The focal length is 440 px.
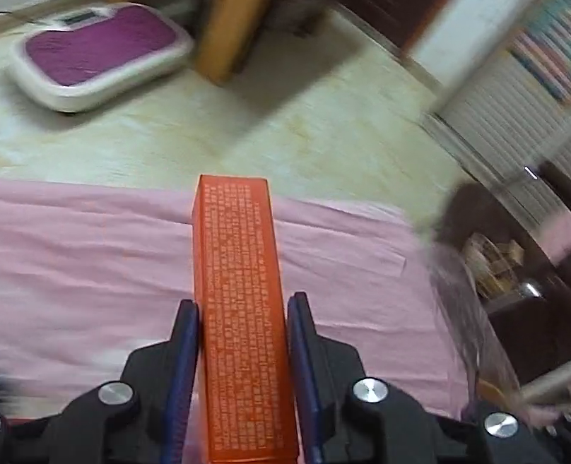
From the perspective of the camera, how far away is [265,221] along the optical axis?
139mm

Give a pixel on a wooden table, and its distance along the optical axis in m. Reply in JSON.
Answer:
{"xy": [218, 54], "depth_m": 1.532}

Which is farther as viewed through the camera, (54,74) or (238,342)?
(54,74)

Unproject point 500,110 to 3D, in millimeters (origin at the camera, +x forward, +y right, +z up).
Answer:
(2052, 1162, 622)

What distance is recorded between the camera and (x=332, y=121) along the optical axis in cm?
187.1

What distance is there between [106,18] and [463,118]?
1.849 meters

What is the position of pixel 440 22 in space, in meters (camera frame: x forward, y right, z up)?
(2.404, 1.017, 1.302)

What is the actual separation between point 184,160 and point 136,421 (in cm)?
131.4

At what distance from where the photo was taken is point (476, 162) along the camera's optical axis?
88.56 inches

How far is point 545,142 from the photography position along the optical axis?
2009 mm

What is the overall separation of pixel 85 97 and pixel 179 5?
2.953 ft

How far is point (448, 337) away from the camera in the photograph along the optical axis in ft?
1.195

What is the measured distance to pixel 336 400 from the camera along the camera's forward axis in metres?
0.086

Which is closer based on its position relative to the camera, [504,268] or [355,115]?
[504,268]

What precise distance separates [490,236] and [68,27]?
1.497 metres

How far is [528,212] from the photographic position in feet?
7.285

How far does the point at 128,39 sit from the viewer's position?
134.3 centimetres

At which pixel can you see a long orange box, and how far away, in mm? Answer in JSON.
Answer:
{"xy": [245, 336], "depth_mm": 117}

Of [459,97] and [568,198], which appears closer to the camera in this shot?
[568,198]
